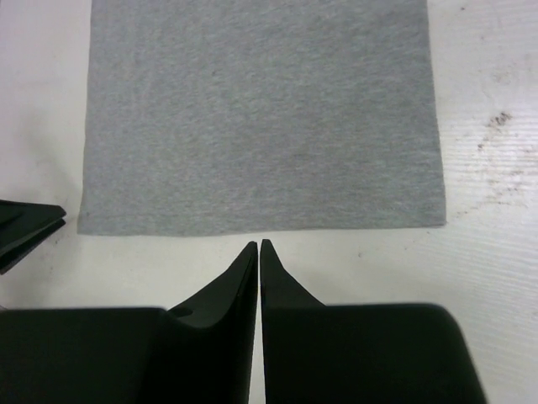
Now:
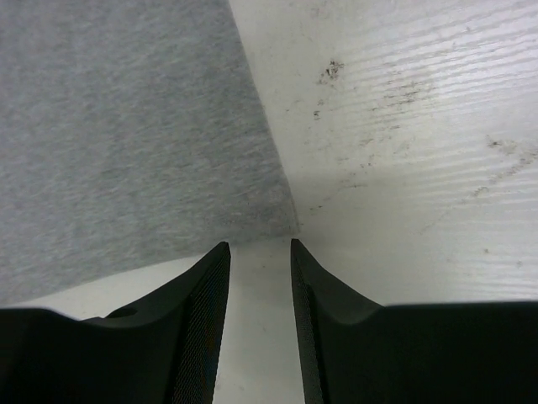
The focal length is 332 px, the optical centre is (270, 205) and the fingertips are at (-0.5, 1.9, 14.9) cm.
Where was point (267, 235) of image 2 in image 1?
[420, 222]
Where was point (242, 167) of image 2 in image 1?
[412, 171]
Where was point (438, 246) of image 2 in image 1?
out of view
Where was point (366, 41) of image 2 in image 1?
[534, 104]
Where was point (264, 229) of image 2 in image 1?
[418, 218]
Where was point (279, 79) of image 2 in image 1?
[456, 118]
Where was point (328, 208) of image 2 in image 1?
[472, 214]
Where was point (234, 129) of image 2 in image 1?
[413, 144]
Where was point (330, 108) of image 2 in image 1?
[493, 144]
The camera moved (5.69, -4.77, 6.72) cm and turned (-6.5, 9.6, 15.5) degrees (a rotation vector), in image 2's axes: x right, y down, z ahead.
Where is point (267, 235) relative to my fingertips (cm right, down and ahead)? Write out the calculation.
Same point in image 1: (420, 222)
Lens distortion: small
Without the rotation = (420, 222) rotated by (6.5, -9.6, -15.5) degrees = (353, 153)
Shift in x = 353 - 267 = 86 px
Pixels from centre = 353 - 270 = 83 px
Depth = (focal length × move right - pixels from centre × move ahead) / shift = (332 × 5.69 - 83 × 6.72) / 86 = (1889.08 - 557.76) / 86 = 1331.32 / 86 = 15.5 cm
Right of the camera = (x - centre x) × depth / focal length = (267 - 270) × 15.5 / 332 = -0.1 cm
Down from the camera = (y - centre y) × depth / focal length = (235 - 205) × 15.5 / 332 = 1.4 cm
Offset = (right, down, depth) - fingertips = (-0.1, 1.4, 15.5) - (-0.5, 1.9, 14.9) = (0.4, -0.5, 0.6) cm
Between the fingers? maybe
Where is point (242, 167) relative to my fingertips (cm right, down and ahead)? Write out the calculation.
Same point in image 1: (412, 171)
Lens distortion: small
Without the rotation = (412, 171) rotated by (6.5, -9.6, -15.5) degrees = (335, 107)
Shift in x = 335 - 242 = 93 px
Pixels from centre = 335 - 270 = 65 px
Depth = (focal length × move right - pixels from centre × move ahead) / shift = (332 × 5.69 - 65 × 6.72) / 93 = (1889.08 - 436.8) / 93 = 1452.28 / 93 = 15.6 cm
Right of the camera = (x - centre x) × depth / focal length = (242 - 270) × 15.6 / 332 = -1.3 cm
Down from the camera = (y - centre y) × depth / focal length = (167 - 205) × 15.6 / 332 = -1.8 cm
Offset = (right, down, depth) - fingertips = (-1.3, -1.8, 15.6) - (-0.5, 1.9, 14.9) = (-0.8, -3.7, 0.7) cm
Between the fingers? no
